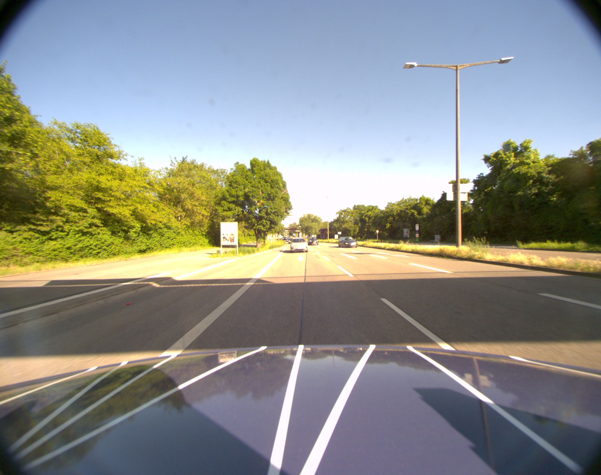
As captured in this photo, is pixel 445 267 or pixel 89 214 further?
pixel 89 214

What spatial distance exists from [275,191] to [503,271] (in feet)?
72.8

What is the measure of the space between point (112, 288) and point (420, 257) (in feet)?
50.7

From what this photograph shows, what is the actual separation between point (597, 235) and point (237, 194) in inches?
1443

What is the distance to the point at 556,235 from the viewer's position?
23.6 metres

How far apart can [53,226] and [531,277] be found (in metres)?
21.2

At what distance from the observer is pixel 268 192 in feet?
84.9

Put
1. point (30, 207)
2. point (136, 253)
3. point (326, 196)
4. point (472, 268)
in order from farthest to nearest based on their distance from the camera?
point (326, 196)
point (136, 253)
point (30, 207)
point (472, 268)

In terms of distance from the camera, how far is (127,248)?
52.1 feet

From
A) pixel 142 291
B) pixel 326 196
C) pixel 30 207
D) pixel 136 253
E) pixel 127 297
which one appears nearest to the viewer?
pixel 127 297

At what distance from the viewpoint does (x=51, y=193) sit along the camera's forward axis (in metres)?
14.4

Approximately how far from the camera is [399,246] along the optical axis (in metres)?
19.7

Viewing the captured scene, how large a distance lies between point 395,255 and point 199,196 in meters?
21.2

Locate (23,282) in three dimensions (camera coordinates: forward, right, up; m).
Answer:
(8.39, -11.04, -1.67)

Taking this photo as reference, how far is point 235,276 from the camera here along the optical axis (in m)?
9.74

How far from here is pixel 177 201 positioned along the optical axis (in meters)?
26.3

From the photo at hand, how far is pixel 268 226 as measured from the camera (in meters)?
27.6

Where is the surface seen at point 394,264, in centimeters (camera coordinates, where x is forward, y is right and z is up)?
(1122, 496, -129)

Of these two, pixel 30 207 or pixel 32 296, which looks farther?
pixel 30 207

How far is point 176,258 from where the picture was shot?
56.1 ft

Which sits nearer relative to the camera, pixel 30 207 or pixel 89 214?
pixel 30 207

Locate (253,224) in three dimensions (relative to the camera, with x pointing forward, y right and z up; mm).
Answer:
(32108, -7374, 2320)

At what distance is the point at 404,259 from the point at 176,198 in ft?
79.5
